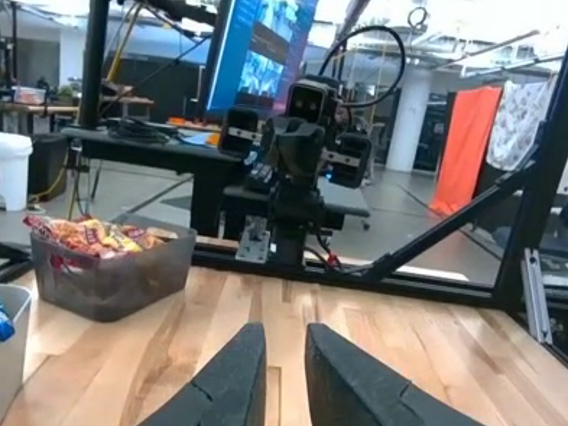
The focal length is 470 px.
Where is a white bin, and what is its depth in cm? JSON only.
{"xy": [3, 149], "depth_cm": 415.9}
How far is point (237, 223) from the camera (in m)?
1.23
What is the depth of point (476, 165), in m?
4.52
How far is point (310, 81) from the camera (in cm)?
60.9
